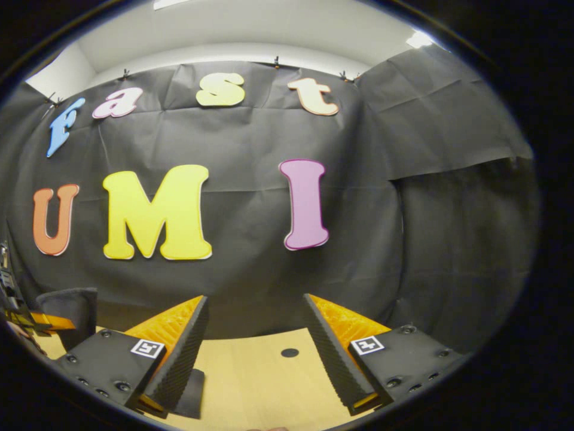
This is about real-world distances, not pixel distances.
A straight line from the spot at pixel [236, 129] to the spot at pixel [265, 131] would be 92 millimeters long.
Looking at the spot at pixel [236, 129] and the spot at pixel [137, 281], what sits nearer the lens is the spot at pixel [137, 281].
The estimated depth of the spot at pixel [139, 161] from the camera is 388 millimeters.
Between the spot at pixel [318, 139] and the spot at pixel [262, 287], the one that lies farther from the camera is the spot at pixel [318, 139].
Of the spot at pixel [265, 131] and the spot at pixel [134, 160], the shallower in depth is the spot at pixel [134, 160].
